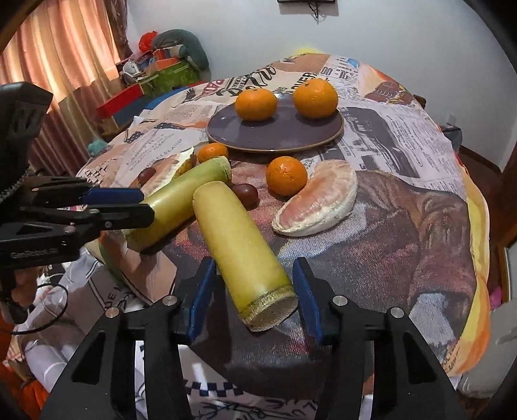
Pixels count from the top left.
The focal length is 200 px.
Looking at the newspaper-print cloth near [412, 245] and the purple plate near [288, 131], the one further back is the purple plate.
The physical width of the smaller orange near [286, 174] comes out to 3.6 cm.
The image puts the smaller orange near [286, 174] at a depth of 16.3 cm.
